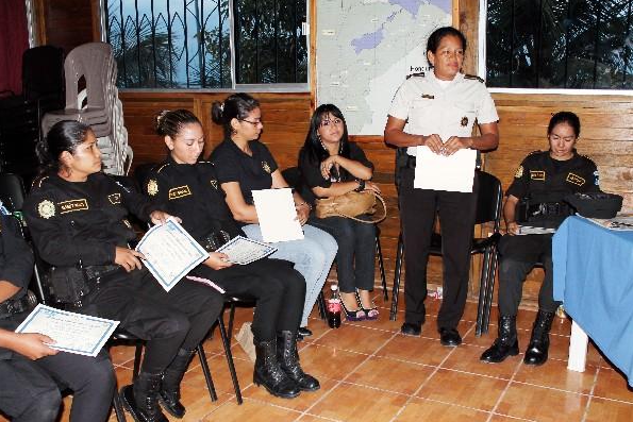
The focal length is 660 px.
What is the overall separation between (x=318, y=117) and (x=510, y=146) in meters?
1.18

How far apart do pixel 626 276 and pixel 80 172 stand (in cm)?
209

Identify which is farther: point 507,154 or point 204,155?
point 204,155

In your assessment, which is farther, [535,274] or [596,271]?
[535,274]

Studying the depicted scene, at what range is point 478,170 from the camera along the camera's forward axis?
3.56 m

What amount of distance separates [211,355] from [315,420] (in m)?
0.90

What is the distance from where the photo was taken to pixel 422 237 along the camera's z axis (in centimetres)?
353

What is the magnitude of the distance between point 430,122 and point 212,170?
3.78ft

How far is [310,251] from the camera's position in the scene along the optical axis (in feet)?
11.1

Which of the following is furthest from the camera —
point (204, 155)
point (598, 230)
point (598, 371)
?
point (204, 155)

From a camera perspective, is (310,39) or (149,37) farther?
(149,37)

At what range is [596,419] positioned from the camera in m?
2.70

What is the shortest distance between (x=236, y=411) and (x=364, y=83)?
2378 millimetres

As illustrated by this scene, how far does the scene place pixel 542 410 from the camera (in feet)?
9.10

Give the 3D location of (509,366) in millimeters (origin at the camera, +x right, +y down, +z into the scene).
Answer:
(939, 757, 3240)

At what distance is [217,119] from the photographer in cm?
343

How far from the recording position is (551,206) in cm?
353

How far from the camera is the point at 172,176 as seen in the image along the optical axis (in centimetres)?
293

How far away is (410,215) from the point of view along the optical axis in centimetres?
352

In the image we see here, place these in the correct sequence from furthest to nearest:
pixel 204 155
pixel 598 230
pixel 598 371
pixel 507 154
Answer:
pixel 204 155, pixel 507 154, pixel 598 371, pixel 598 230

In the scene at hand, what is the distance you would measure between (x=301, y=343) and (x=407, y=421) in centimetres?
98

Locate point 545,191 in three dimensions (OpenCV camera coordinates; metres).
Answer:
(1.23, -0.10, 3.58)

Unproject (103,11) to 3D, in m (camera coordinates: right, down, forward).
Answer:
(-1.73, -1.62, 5.39)
